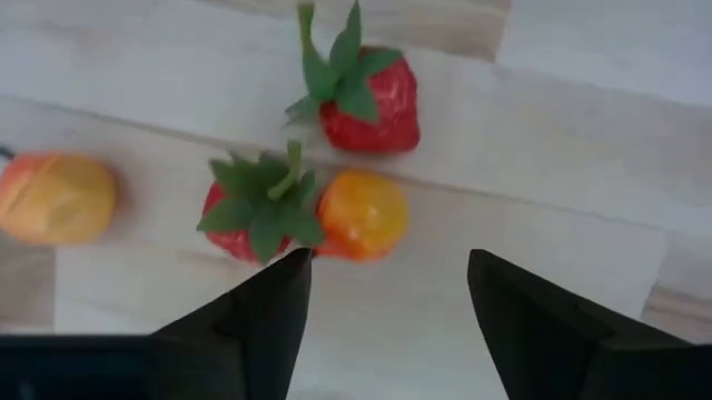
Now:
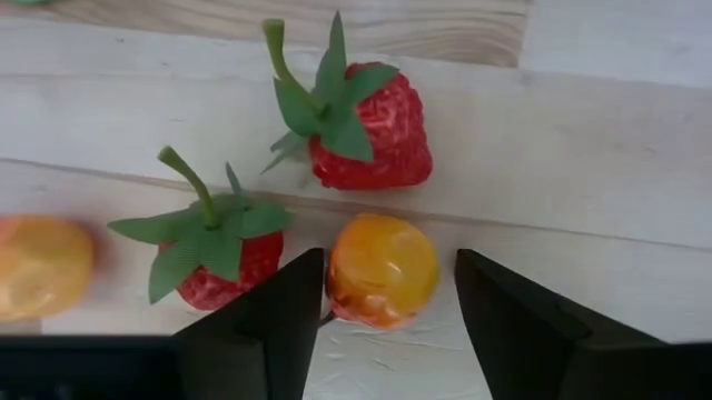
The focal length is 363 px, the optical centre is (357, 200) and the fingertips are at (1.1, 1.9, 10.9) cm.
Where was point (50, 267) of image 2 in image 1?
[84, 198]
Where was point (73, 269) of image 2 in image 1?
[102, 203]
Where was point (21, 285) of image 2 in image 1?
[58, 210]
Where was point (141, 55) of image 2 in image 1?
[176, 20]
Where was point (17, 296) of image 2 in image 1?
[52, 219]
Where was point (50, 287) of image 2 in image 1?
[82, 216]
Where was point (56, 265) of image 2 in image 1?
[89, 196]
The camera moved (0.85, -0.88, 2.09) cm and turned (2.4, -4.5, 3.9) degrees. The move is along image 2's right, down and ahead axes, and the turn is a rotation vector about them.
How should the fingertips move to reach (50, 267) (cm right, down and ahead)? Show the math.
In image 1: (84, 198)
Lens distortion: small
Corrected for the turn = (84, 198) rotated by (-2.4, 4.5, -3.9) degrees = (127, 230)
Parallax in x = 127 - 50 = 77 px
Pixels from centre = 127 - 357 = -230 px
Depth = (focal length * move right - pixels from centre * move ahead) / parallax = (363 * 0.85 - (-230) * 2.09) / 77 = (308.55 - (-480.7)) / 77 = 789.25 / 77 = 10.2 cm
Right of the camera = (x - centre x) * depth / focal length = (50 - 357) * 10.2 / 363 = -8.6 cm
Down from the camera = (y - centre y) * depth / focal length = (267 - 200) * 10.2 / 363 = 1.9 cm
From the fingertips = (right, down, depth) - fingertips = (-8.6, 1.9, 10.2) - (1.1, 1.9, 10.9) = (-9.7, 0.0, -0.7) cm
Would closing now pinch that exact spot? no
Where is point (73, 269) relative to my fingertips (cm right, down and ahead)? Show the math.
In image 1: (102, 203)
Lens distortion: small
Corrected for the turn = (102, 203) rotated by (-2.4, 4.5, -3.9) degrees = (143, 233)
Parallax in x = 143 - 73 = 70 px
Pixels from centre = 143 - 357 = -214 px
Depth = (focal length * move right - pixels from centre * move ahead) / parallax = (363 * 0.85 - (-214) * 2.09) / 70 = (308.55 - (-447.26)) / 70 = 755.81 / 70 = 10.8 cm
Right of the camera = (x - centre x) * depth / focal length = (73 - 357) * 10.8 / 363 = -8.4 cm
Down from the camera = (y - centre y) * depth / focal length = (269 - 200) * 10.8 / 363 = 2.1 cm
From the fingertips = (right, down, depth) - fingertips = (-8.4, 2.1, 10.8) - (1.1, 1.9, 10.9) = (-9.5, 0.2, -0.1) cm
Would closing now pinch that exact spot? no
